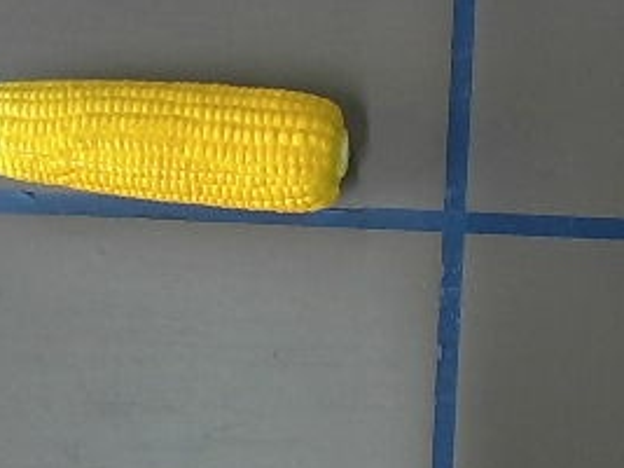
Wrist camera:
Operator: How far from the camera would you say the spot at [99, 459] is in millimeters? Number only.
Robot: 514
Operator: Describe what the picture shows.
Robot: A yellow ear of corn lies on a grey surface marked with crossing lines of blue tape, with its left end out of view.
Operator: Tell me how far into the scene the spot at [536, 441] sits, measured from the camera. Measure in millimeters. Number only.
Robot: 490
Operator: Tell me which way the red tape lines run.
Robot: The tape is blue, not red; one line runs roughly vertically and one roughly horizontally.
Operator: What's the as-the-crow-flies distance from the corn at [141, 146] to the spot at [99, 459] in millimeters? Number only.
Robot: 153
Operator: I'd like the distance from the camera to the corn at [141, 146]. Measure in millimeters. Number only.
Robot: 459
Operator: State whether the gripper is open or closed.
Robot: The gripper isn't visible in this photo, so I can't tell whether it's open or closed.
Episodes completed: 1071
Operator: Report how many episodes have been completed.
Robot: 1071 episodes have been completed.
